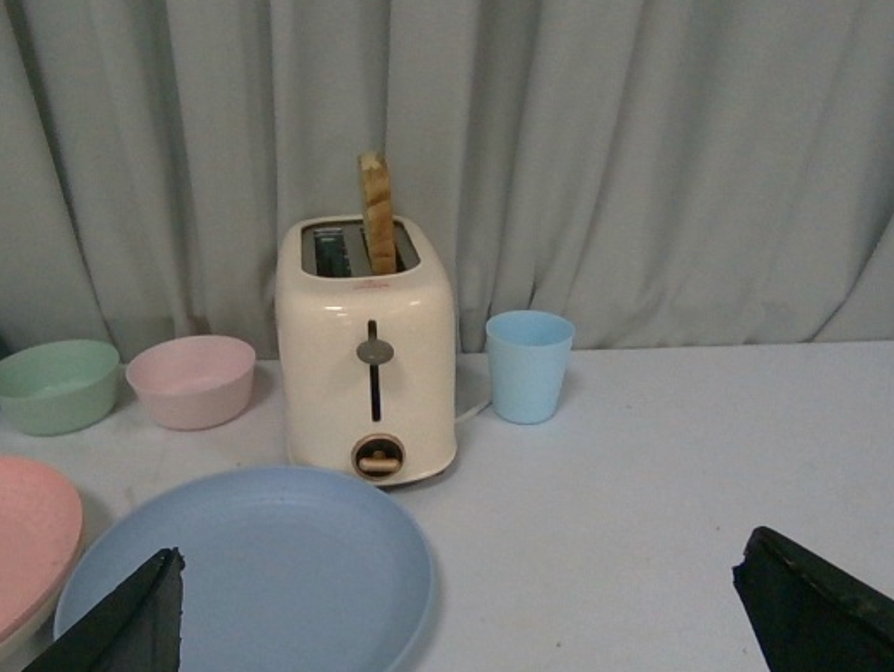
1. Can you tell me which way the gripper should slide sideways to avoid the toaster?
right
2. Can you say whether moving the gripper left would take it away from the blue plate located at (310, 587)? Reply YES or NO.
NO
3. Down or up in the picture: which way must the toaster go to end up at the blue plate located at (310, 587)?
down
